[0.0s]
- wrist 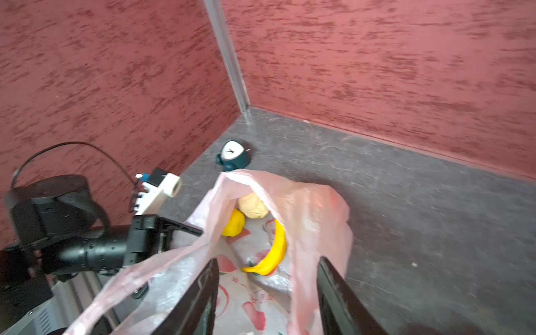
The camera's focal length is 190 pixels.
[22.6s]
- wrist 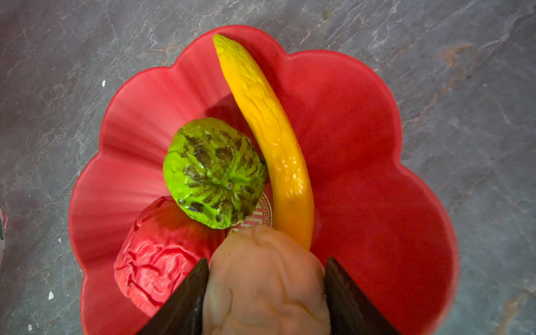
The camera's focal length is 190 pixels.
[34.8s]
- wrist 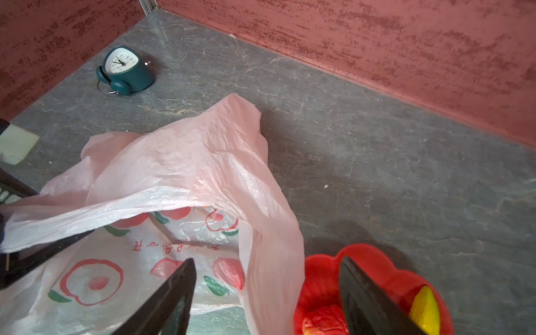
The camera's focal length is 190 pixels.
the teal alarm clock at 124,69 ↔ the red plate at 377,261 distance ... 59.2 centimetres
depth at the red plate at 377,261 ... 27.2 centimetres
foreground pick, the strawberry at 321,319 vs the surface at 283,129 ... the strawberry at 321,319
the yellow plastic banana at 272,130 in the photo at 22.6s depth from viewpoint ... 11.8 centimetres
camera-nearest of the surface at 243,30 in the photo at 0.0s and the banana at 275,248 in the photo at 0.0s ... the banana at 275,248 in the photo at 0.0s
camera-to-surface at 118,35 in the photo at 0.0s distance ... 45.8 centimetres
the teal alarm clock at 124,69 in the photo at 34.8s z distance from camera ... 41.7 centimetres
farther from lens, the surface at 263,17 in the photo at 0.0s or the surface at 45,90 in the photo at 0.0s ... the surface at 263,17 in the photo at 0.0s
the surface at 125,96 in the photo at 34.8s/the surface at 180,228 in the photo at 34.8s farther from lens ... the surface at 125,96 in the photo at 34.8s
